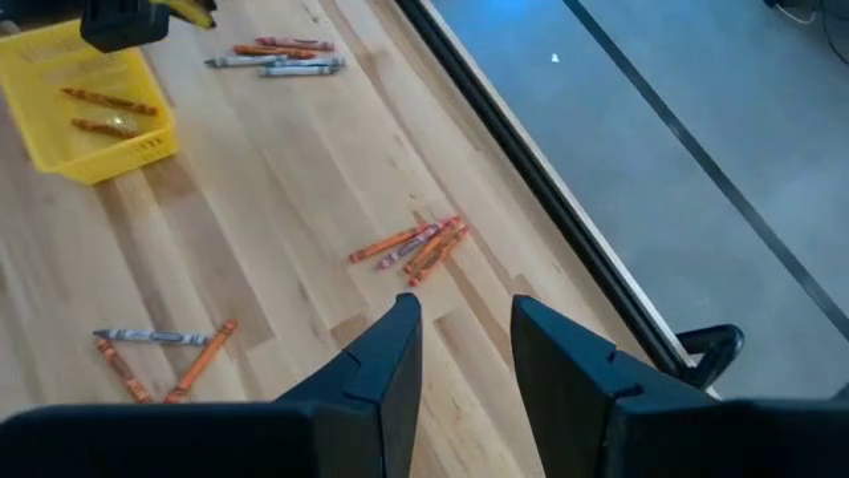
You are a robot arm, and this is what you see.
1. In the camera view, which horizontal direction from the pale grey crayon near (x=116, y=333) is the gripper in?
Right.
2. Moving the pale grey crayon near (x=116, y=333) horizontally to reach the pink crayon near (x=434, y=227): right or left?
Right.
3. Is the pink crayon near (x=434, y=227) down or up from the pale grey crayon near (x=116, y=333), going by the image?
Up.
